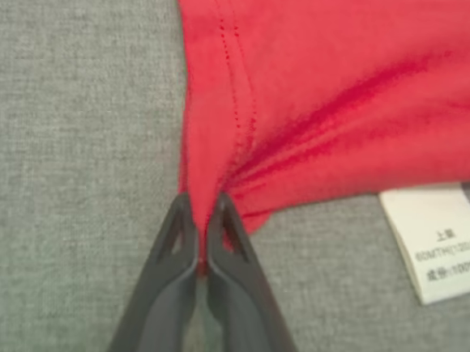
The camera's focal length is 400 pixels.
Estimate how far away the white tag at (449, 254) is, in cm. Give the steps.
Physical size ~ 2.9 cm
Edges: (424, 187), (465, 294)
Apparent size = sqrt((465 - 424)**2 + (294 - 187)**2) = 115 px
Depth = focal length * physical size / apparent size = 400 * 2.9 / 115 = 10.1 cm
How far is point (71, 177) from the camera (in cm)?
9.9
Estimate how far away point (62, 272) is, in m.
0.090
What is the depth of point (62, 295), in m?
0.088
